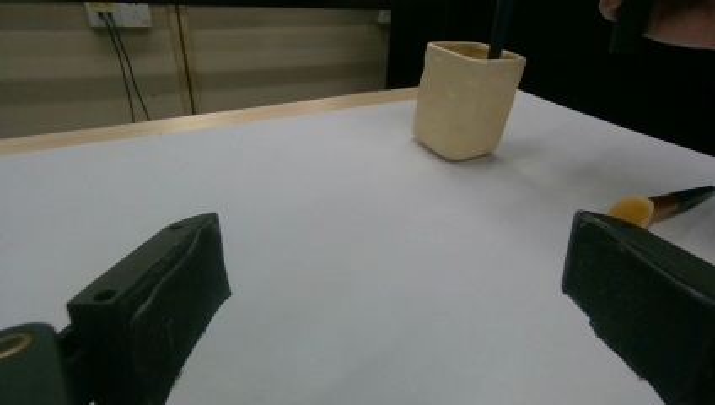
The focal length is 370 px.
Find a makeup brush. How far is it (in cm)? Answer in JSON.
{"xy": [639, 210], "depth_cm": 31.5}
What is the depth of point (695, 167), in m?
0.448
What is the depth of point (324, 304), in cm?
22.2
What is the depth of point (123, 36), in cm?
117.9
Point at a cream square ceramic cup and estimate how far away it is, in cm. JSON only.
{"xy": [467, 81], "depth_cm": 34.7}
